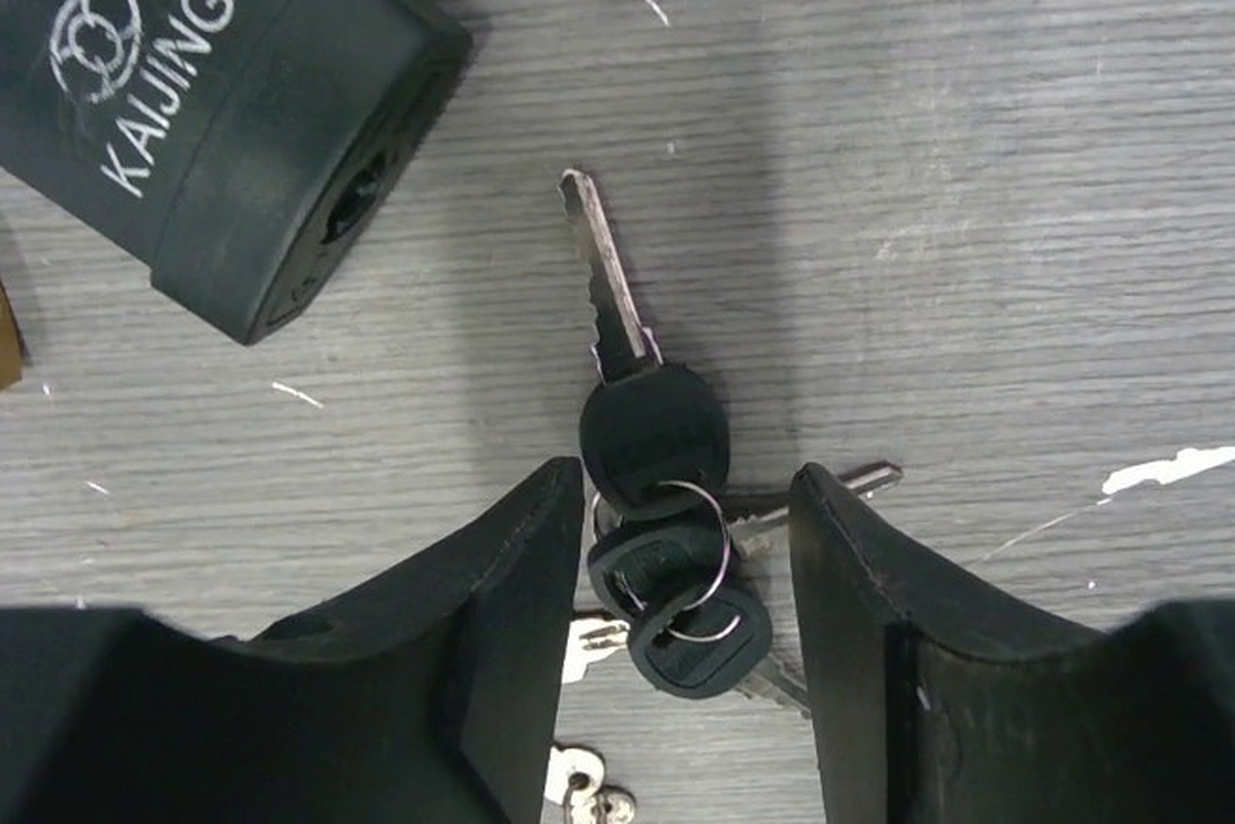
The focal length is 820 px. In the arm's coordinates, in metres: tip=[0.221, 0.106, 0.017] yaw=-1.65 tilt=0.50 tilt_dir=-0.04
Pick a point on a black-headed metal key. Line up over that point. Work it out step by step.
Black-headed metal key: pixel (655, 423)
Going straight down, the gripper lands at: (680, 480)
Gap right in the picture: about -0.005 m
Gap up in the picture: about 0.013 m
Picture right, in the arm's axes = (cos(yaw), sin(yaw)) = (cos(-1.65), sin(-1.65)) = (-0.079, -0.997)
Picture up, in the arm's axes = (-sin(yaw), cos(yaw)) = (0.997, -0.079)
Move = gap right * picture right + gap up * picture up = -0.005 * (-0.079, -0.997) + 0.013 * (0.997, -0.079) = (0.013, 0.004) m
Goal = tip + move = (0.221, 0.106) + (0.013, 0.004) = (0.234, 0.110) m
Distance to move = sqrt(0.013^2 + 0.004^2) = 0.014 m
Lined up already (within 0.02 m)? 0.014 < 0.02, so yes
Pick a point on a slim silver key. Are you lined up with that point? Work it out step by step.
Slim silver key: pixel (626, 351)
Going straight down, the gripper lands at: (680, 480)
Gap right in the picture: about -0.010 m
Gap up in the picture: about 0.023 m
Picture right, in the arm's axes = (cos(yaw), sin(yaw)) = (cos(-1.65), sin(-1.65)) = (-0.079, -0.997)
Picture up, in the arm's axes = (-sin(yaw), cos(yaw)) = (0.997, -0.079)
Move = gap right * picture right + gap up * picture up = -0.010 * (-0.079, -0.997) + 0.023 * (0.997, -0.079) = (0.024, 0.008) m
Goal = tip + move = (0.221, 0.106) + (0.024, 0.008) = (0.245, 0.114) m
Distance to move = sqrt(0.024^2 + 0.008^2) = 0.025 m
Lined up (within 0.02 m)? 0.025 >= 0.02, so no
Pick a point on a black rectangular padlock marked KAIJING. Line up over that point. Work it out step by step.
Black rectangular padlock marked KAIJING: pixel (210, 61)
Going straight down, the gripper lands at: (680, 480)
Gap right in the picture: about -0.059 m
Gap up in the picture: about 0.073 m
Picture right, in the arm's axes = (cos(yaw), sin(yaw)) = (cos(-1.65), sin(-1.65)) = (-0.079, -0.997)
Picture up, in the arm's axes = (-sin(yaw), cos(yaw)) = (0.997, -0.079)
Move = gap right * picture right + gap up * picture up = -0.059 * (-0.079, -0.997) + 0.073 * (0.997, -0.079) = (0.077, 0.053) m
Goal = tip + move = (0.221, 0.106) + (0.077, 0.053) = (0.298, 0.159) m
Distance to move = sqrt(0.077^2 + 0.053^2) = 0.093 m
Lined up already (within 0.02 m)? 0.093 >= 0.02, so no
